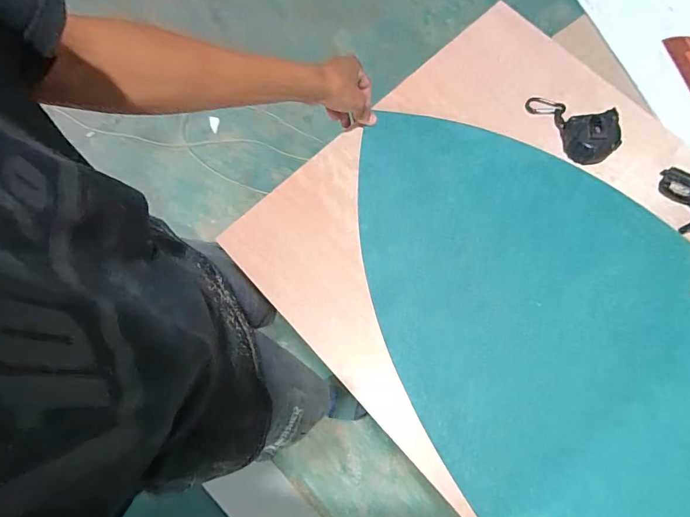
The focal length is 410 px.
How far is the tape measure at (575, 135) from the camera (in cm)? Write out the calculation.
Edge pixels: (526, 111), (620, 125)
Actual size ~ 13.7 cm
Size in pixels = sqrt((620 - 526)**2 + (125 - 111)**2) = 95 px
Depth = focal length * actual size / size in pixels = 410 * 13.7 / 95 = 59.1 cm
